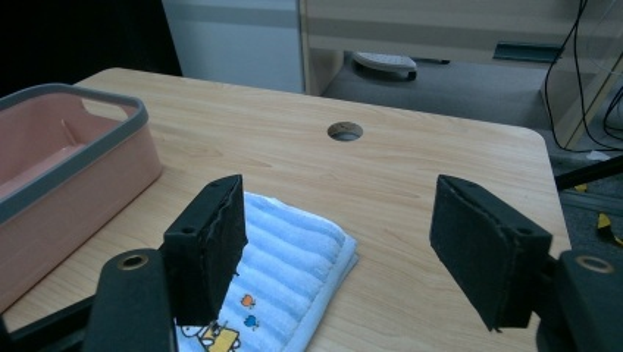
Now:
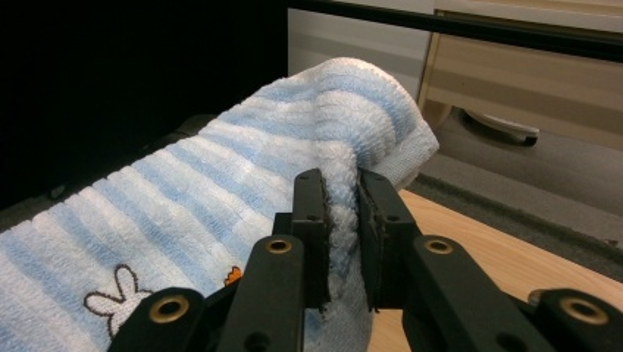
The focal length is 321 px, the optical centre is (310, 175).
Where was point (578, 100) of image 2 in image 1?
[425, 24]
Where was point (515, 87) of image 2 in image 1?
[377, 22]
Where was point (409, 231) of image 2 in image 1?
on the gripper
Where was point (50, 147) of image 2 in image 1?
out of view
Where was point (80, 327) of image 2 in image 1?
out of view
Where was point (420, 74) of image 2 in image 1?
[298, 24]
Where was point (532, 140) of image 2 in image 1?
[413, 74]
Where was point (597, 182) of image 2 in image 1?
[465, 98]
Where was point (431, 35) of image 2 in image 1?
out of view
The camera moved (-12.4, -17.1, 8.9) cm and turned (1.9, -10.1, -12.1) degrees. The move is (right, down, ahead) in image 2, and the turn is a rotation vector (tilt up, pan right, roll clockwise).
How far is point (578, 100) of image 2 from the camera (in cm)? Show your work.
In image 1: (425, 24)
Lens distortion: small
With the camera's turn undone = (425, 24) rotated by (-1.9, 10.1, 12.1) degrees = (523, 59)
Disparity in x = 523 - 578 = -55 px
Pixels from centre = 523 - 310 = 213 px
Depth = (focal length * move right - pixels from centre * move ahead) / disparity = (321 * (-12.4) - 213 * 8.9) / (-55) = (-3980.4 - 1895.7) / (-55) = -5876.1 / (-55) = 106.8 cm
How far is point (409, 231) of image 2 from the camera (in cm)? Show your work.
In image 1: it moves with the camera, so can't triangulate
Depth by eye ≈ 7.4 cm
